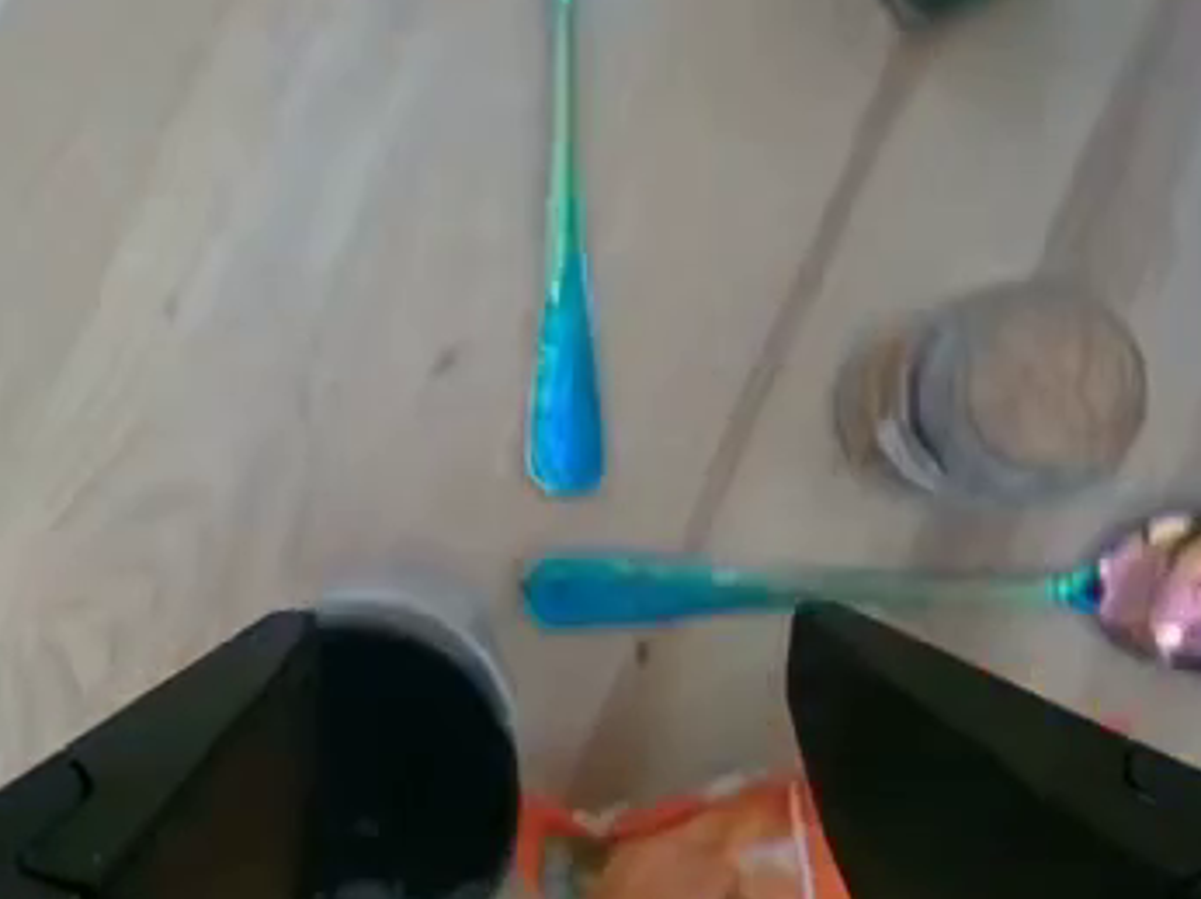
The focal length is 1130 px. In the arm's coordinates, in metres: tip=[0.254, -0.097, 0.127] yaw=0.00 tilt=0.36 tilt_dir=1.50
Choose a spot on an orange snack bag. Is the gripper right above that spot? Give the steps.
Orange snack bag: at (692, 897)
Going straight down, the gripper lands at: (473, 538)
Gap right in the image: about 0.039 m
Gap up in the image: about -0.065 m
Image right, in the arm's axes = (cos(yaw), sin(yaw)) = (cos(0.00), sin(0.00)) = (1.000, 0.000)
Image up, in the arm's axes = (-sin(yaw), cos(yaw)) = (0.000, 1.000)
Move = gap right * image right + gap up * image up = 0.039 * (1.000, 0.000) + (-0.065) * (0.000, 1.000) = (0.039, -0.065) m
Goal = tip + move = (0.254, -0.097) + (0.039, -0.065) = (0.293, -0.162) m
Length of the move = sqrt(0.039^2 + (-0.065)^2) = 0.076 m
Lined up (within 0.02 m)? 0.076 >= 0.02, so no
